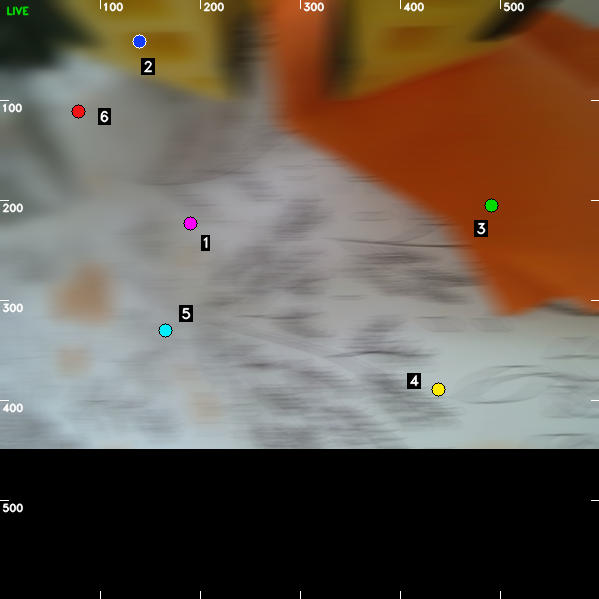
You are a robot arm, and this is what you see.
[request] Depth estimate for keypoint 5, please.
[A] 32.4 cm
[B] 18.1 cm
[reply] [B] 18.1 cm
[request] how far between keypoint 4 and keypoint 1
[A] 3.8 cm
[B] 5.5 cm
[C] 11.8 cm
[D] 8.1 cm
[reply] [C] 11.8 cm
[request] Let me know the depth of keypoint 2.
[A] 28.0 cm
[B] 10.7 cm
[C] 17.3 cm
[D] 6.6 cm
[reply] [D] 6.6 cm
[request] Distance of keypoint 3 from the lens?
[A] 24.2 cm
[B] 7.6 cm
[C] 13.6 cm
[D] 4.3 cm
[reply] [B] 7.6 cm
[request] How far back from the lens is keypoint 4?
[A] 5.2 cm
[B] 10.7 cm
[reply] [B] 10.7 cm
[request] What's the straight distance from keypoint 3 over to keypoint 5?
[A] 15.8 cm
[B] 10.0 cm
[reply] [A] 15.8 cm
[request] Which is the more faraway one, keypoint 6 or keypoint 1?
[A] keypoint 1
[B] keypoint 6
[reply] [B] keypoint 6
